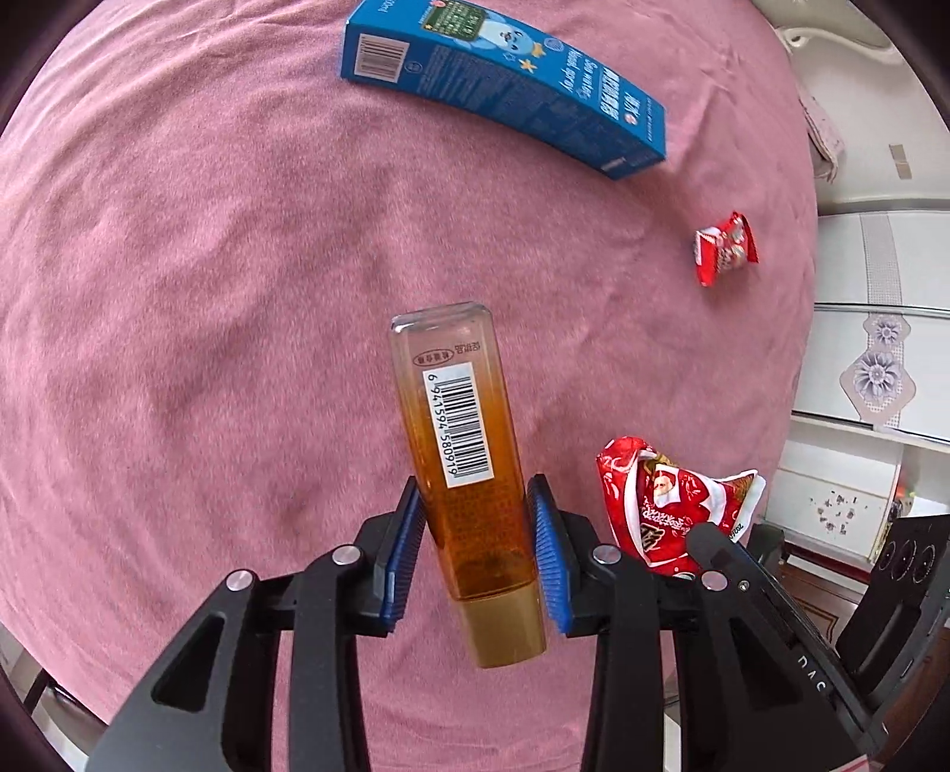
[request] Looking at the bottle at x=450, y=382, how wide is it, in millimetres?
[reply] 28
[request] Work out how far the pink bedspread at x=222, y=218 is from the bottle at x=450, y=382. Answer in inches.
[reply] 5.1
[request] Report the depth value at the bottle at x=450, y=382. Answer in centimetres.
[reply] 9.2
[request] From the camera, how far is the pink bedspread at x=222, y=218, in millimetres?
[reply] 116
